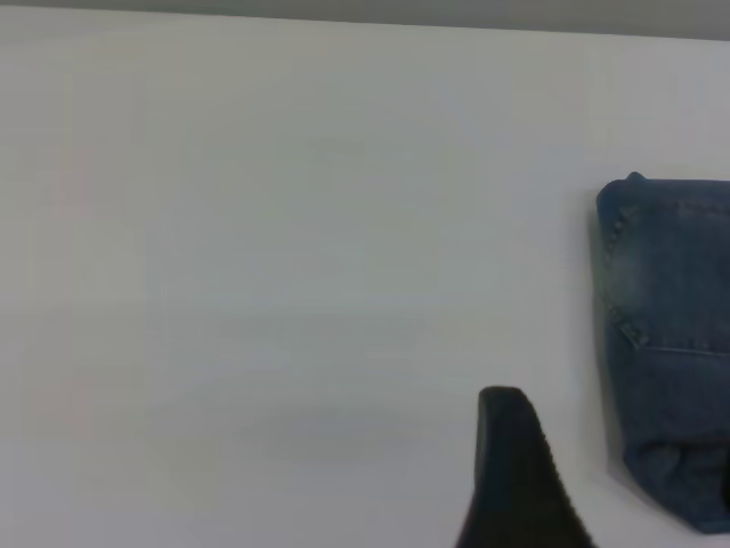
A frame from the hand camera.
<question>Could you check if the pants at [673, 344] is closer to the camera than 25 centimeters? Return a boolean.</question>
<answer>false</answer>
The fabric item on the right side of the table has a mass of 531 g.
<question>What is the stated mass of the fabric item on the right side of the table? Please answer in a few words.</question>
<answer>531 g</answer>
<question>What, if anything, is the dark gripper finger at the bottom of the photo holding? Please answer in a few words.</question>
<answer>Nothing visible</answer>
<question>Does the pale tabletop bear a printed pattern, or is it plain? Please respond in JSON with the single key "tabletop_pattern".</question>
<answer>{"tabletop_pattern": "plain"}</answer>
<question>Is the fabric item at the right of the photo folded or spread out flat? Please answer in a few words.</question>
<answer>Folded</answer>
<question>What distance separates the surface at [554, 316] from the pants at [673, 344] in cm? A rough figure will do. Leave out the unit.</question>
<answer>8</answer>
